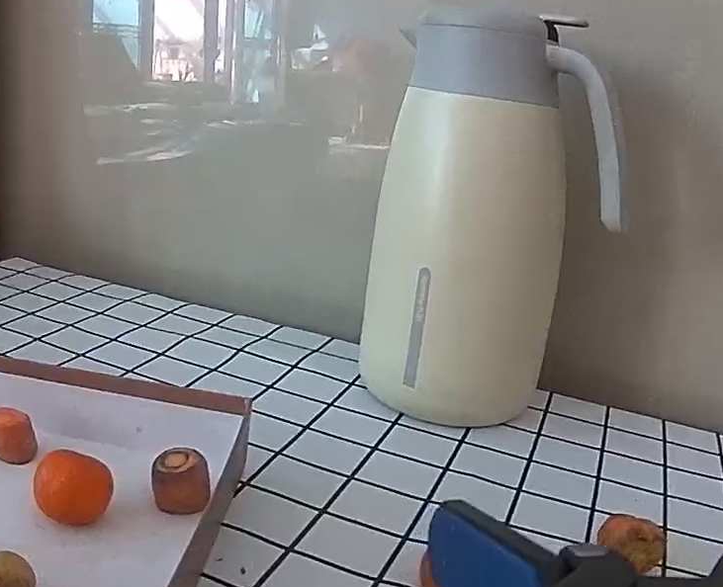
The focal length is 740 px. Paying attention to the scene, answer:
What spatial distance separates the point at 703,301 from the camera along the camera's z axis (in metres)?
0.54

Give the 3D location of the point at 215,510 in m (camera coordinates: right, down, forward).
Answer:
(-0.064, 0.098, 0.318)

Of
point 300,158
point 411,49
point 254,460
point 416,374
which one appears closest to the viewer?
point 254,460

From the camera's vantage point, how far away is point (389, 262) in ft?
1.60

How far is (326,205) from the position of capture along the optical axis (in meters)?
0.64

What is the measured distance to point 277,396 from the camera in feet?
1.66

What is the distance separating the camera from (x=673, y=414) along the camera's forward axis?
0.56 m

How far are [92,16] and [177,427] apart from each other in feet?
1.60

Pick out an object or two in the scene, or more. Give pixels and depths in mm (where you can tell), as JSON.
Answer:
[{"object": "checked table", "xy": [706, 481], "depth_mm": 456}, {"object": "shallow tray", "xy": [202, 555]}]

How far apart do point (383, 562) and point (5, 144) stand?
0.66 m

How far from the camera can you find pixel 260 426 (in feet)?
1.52

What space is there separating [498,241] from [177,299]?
1.093 feet

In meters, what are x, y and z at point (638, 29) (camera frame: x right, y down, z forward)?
(0.220, -0.199, 0.515)

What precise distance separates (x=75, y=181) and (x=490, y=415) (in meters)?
0.50

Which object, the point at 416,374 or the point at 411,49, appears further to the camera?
the point at 411,49

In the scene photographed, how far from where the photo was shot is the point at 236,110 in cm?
65.1

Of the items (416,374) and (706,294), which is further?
(706,294)

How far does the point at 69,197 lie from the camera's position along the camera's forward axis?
741mm
